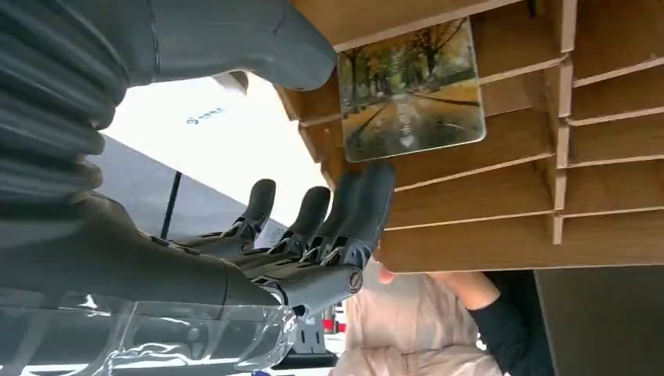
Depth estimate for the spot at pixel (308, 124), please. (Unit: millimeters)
147 mm.
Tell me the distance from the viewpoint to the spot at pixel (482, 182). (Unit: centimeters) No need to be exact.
17 cm.
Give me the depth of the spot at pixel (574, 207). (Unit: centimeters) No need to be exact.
16 cm.
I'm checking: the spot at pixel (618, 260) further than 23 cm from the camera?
Nope.
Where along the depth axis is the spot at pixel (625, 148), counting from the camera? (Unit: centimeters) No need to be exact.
13 cm.
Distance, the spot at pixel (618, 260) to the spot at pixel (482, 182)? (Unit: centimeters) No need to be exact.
7 cm.
